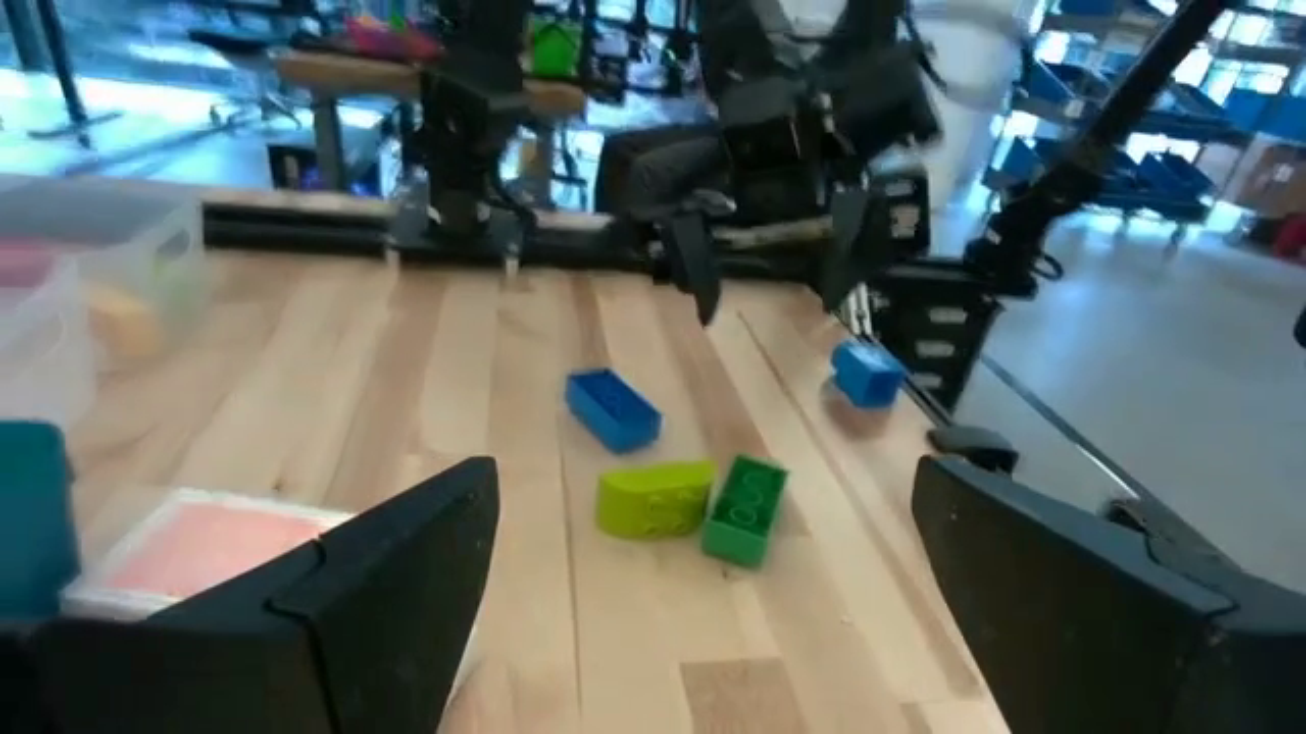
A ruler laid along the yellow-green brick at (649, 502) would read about 58 millimetres.
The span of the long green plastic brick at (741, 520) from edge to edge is 31 millimetres.
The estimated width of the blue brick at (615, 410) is 37 millimetres.
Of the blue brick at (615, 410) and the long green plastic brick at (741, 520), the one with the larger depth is the blue brick.
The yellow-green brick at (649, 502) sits 333 millimetres from the camera.
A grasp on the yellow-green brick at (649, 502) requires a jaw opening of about 37 millimetres.
